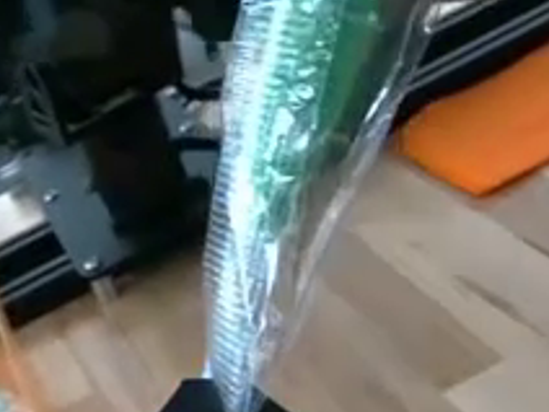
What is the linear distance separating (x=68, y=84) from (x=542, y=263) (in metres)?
0.254

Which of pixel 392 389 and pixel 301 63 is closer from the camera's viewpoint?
pixel 301 63

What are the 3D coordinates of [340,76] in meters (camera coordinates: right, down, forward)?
(0.007, -0.014, 0.094)

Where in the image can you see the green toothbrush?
(319, 50)

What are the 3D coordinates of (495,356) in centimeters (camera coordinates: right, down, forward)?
(9.3, 6.5, 37.1)

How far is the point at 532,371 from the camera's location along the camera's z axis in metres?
0.359

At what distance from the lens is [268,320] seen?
9.2cm

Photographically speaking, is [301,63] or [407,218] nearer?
[301,63]

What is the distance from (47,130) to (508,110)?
27.4 centimetres

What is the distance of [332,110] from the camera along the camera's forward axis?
0.093 m

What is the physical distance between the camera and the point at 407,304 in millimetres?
413

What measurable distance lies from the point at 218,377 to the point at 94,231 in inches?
16.65

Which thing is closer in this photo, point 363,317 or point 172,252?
point 363,317

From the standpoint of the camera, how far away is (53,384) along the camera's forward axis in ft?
1.411

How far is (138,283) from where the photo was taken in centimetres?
48.9

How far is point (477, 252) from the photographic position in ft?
1.417

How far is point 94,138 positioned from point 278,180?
1.314ft

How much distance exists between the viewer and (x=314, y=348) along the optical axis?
40.3cm
